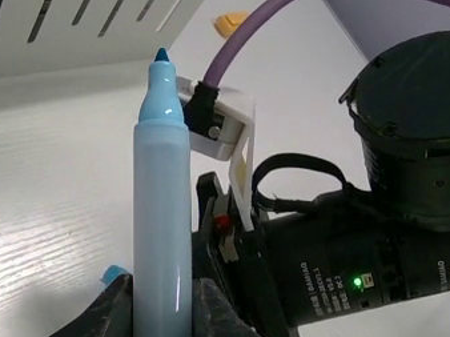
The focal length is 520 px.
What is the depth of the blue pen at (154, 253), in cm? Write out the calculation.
True size ≈ 1.4 cm
Endpoints: (133, 253), (191, 253)
Size in pixels = 191 − 133 = 58 px
Depth = focal length × true size ÷ size in pixels = 520 × 1.4 ÷ 58 = 12.6 cm
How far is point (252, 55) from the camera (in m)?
0.56
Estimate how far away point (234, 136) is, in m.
0.23
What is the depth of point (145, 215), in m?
0.12
